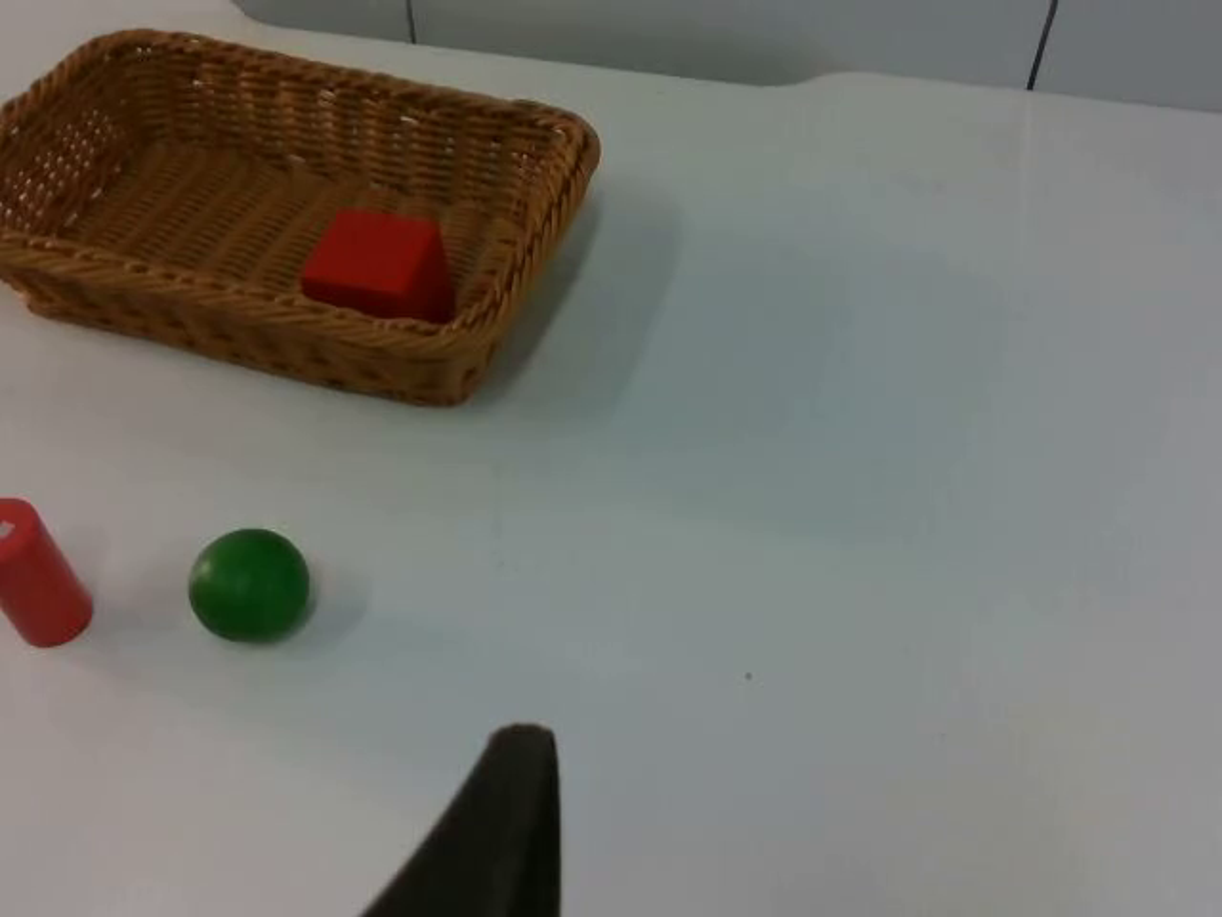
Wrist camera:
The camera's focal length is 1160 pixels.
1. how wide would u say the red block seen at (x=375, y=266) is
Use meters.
around 0.061 meters
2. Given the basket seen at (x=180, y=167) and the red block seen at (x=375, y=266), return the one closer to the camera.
the red block
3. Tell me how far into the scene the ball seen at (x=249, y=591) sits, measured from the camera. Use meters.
around 0.439 meters
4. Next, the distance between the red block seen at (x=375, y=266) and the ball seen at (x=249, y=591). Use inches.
around 6.1 inches
